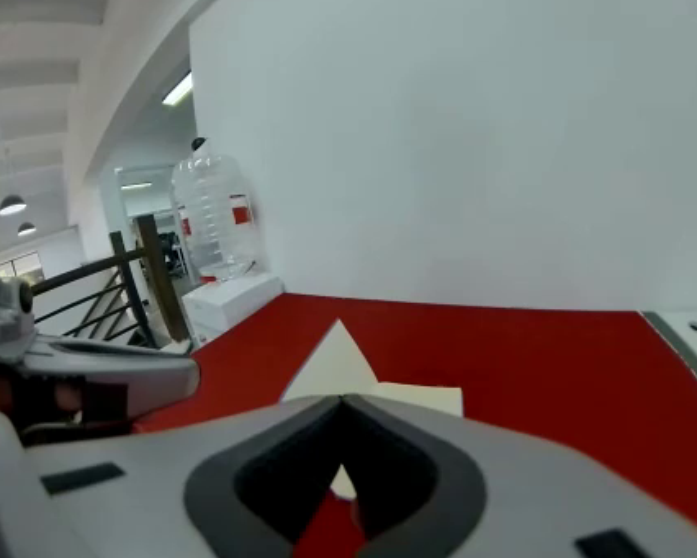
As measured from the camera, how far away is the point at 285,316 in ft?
2.559

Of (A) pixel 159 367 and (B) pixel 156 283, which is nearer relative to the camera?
(A) pixel 159 367

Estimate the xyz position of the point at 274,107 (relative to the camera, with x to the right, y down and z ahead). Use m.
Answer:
(-0.255, -0.602, 0.737)

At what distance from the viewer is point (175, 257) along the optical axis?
4.937 metres

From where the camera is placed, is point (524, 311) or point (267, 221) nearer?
point (524, 311)

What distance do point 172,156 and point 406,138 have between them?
17.738 feet

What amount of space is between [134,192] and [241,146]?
483.6 cm

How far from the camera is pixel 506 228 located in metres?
0.559

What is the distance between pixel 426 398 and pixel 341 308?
444 millimetres

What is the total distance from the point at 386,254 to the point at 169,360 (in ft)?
2.186

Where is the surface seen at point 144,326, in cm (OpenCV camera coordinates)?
(-195.7, 46.6, 194.0)

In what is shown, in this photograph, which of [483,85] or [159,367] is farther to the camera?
[483,85]

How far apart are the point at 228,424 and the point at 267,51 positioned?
1081mm

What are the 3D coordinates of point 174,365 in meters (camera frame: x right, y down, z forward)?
(-0.097, 0.049, 0.116)

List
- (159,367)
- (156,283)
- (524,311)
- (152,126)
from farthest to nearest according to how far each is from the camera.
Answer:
(152,126), (156,283), (524,311), (159,367)

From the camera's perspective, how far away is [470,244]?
2.015 feet

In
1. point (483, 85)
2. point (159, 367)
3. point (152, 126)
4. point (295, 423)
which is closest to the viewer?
point (295, 423)

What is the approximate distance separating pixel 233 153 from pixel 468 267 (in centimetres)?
96.7

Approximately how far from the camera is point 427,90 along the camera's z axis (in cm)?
52.6

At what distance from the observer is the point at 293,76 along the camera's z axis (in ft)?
2.180

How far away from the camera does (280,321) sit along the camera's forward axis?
0.751m

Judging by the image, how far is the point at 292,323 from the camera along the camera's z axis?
73.5cm

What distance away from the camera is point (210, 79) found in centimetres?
82.3
